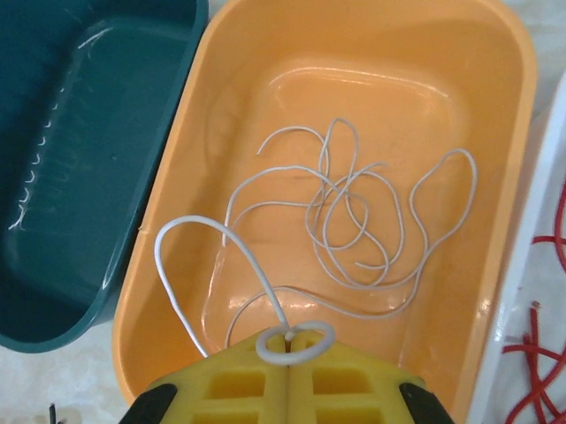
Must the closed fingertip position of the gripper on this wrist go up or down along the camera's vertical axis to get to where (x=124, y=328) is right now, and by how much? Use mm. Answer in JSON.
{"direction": "down", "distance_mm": 21}

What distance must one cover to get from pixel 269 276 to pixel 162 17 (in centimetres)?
20.7

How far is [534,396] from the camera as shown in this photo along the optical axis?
167mm

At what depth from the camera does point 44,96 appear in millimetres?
272

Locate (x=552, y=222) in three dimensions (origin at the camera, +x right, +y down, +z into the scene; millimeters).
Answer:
(149, 4, 190)

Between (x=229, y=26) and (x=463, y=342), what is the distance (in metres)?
0.20

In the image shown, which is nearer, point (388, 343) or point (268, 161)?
point (388, 343)

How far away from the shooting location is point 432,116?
215mm

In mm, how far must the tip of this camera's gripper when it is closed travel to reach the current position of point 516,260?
105

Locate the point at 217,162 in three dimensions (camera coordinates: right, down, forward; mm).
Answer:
(-41, -34, 222)

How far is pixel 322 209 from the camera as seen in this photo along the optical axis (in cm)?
22.2

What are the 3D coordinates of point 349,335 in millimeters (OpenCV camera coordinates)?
(40, 71, 207)

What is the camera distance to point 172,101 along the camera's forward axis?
185mm

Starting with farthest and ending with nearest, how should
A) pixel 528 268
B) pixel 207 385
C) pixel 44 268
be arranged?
pixel 44 268 → pixel 528 268 → pixel 207 385

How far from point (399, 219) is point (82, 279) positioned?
22.7 centimetres

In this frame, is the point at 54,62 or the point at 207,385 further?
the point at 54,62

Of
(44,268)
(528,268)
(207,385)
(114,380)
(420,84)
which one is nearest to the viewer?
(207,385)

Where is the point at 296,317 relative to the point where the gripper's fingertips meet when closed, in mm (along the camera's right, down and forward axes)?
(8, 28, 122)

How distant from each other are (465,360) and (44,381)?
0.28 metres

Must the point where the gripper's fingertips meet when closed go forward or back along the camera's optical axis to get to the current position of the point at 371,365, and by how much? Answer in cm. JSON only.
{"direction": "back", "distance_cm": 2.3}

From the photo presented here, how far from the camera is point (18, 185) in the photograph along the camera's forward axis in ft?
0.89

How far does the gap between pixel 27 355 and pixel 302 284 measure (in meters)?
0.22

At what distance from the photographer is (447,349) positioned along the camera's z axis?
0.16 meters

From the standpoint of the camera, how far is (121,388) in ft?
0.55

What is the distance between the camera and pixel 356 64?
0.741 ft

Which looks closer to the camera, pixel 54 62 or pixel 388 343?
pixel 388 343

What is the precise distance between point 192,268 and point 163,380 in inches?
6.23
